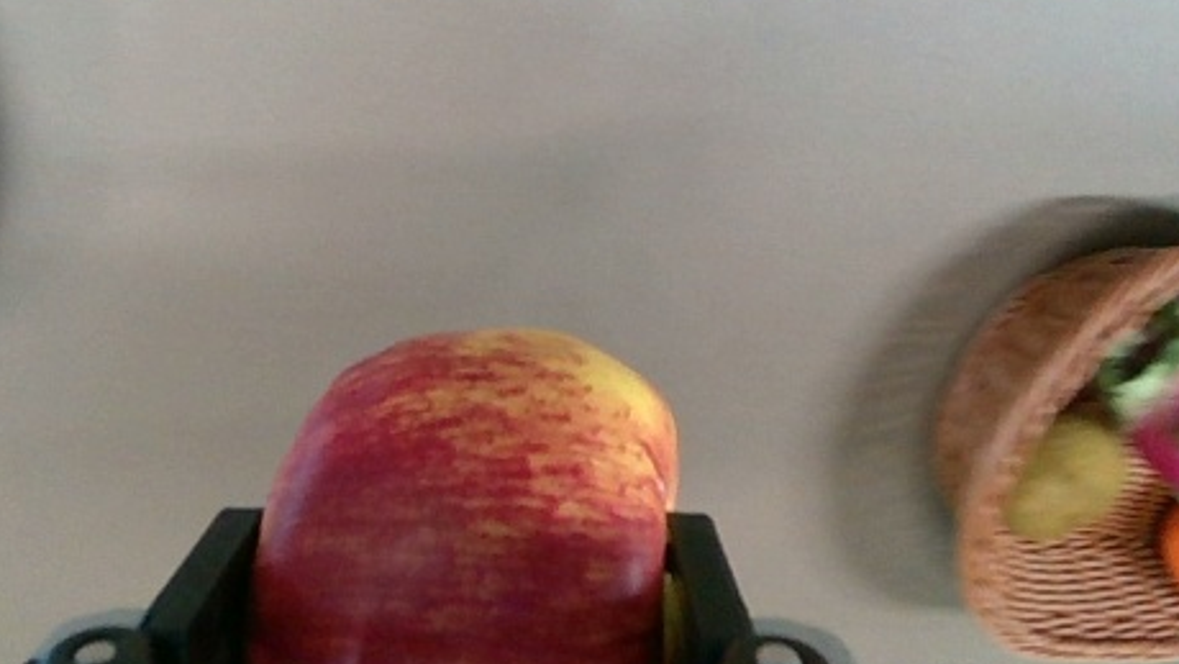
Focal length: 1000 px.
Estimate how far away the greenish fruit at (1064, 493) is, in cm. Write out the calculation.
Actual span ≈ 6.3 cm
Edges: (1042, 540), (1101, 421)
Apparent span = √((1101 - 1042)² + (540 - 421)²) = 133 px
Depth = focal length × actual span / apparent span = 1000 × 6.3 / 133 = 47.4 cm
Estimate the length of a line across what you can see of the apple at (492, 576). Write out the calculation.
Actual span ≈ 5.5 cm
Edges: (253, 562), (663, 586)
Apparent span = √((663 - 253)² + (586 - 562)²) = 411 px
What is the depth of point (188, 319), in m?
0.357
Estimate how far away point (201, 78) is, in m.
0.328
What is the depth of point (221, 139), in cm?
33.7
